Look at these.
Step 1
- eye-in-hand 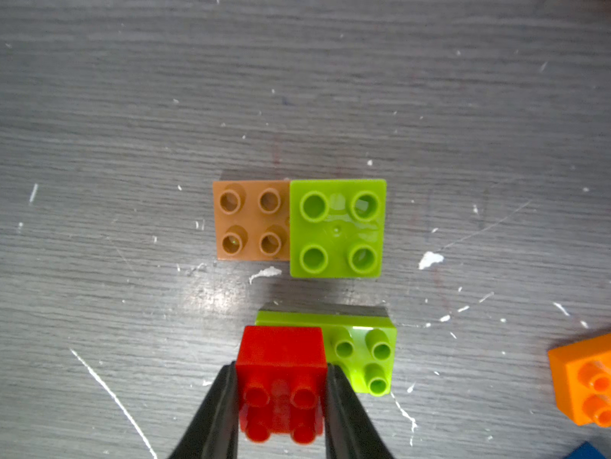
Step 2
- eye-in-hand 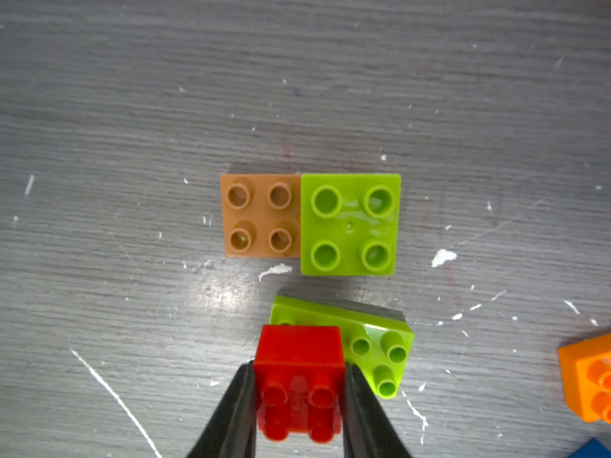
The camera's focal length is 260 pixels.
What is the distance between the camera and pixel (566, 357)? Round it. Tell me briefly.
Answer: Depth: 11 centimetres.
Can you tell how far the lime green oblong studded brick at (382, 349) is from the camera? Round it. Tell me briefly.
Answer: Somewhere near 11 centimetres.
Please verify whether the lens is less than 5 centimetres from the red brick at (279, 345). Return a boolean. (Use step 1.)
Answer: false
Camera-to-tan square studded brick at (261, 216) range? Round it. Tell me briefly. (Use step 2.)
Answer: Maybe 10 centimetres.
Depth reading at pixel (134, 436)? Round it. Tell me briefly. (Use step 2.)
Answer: Looks like 13 centimetres.
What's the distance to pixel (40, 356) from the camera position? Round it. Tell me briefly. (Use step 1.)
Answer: Depth: 12 centimetres.
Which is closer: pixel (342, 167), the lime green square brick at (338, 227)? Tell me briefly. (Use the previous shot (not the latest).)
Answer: The lime green square brick at (338, 227).
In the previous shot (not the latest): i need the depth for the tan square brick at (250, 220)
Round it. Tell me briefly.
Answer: 10 centimetres.
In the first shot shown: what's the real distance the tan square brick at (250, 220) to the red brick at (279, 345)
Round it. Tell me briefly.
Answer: Around 5 centimetres, point to point.
